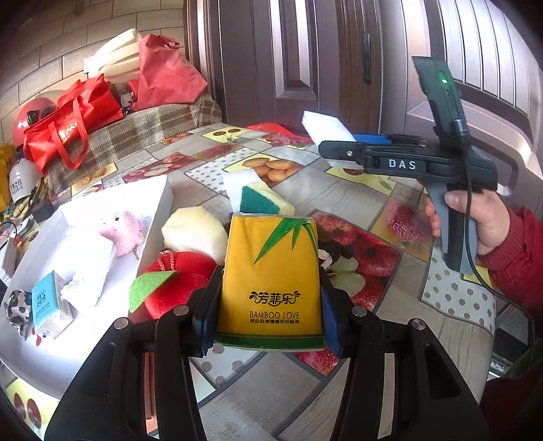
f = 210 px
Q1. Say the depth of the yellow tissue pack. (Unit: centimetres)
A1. roughly 9.9 cm

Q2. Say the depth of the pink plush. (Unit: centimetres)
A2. roughly 18.6 cm

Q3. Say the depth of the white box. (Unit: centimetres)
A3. roughly 20.5 cm

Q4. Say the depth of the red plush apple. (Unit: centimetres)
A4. roughly 12.4 cm

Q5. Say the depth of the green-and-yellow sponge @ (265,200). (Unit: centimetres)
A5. roughly 20.6 cm

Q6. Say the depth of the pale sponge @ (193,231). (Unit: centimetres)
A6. roughly 15.1 cm

